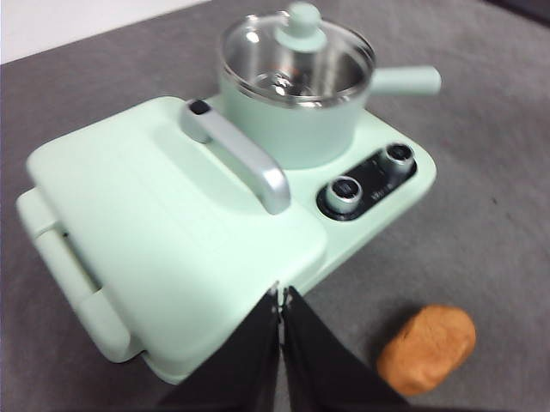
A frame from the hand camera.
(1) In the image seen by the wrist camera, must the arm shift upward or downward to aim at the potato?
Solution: down
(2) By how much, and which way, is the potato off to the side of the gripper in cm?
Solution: right by 12 centimeters
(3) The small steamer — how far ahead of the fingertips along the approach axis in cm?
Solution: ~25 centimeters
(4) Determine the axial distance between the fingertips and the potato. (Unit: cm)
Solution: ~15 centimeters
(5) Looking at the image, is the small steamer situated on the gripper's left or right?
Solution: right
